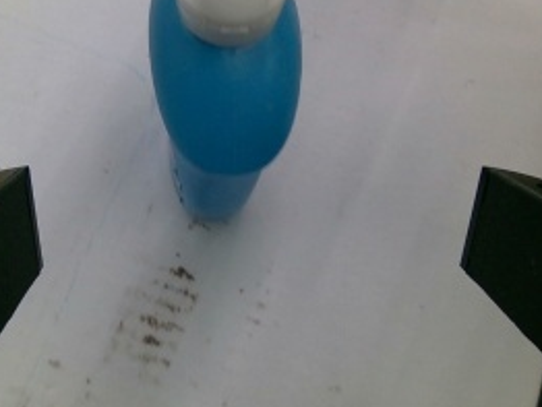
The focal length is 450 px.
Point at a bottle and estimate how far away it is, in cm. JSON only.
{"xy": [224, 17], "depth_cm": 12.1}
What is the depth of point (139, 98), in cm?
31.5
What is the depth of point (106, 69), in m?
0.319
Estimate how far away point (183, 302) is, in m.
0.284
